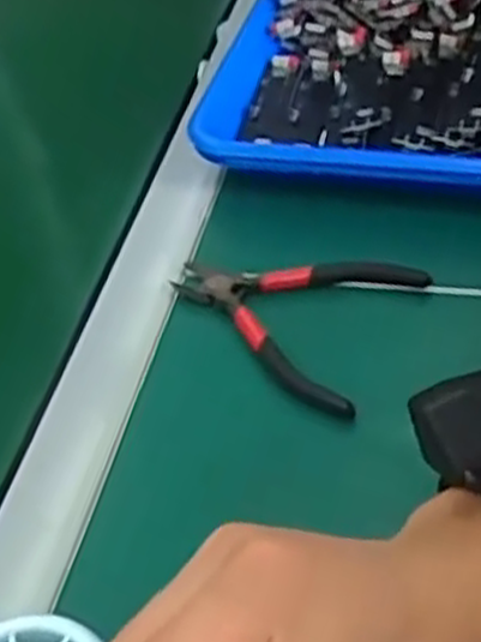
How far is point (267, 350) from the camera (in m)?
0.440
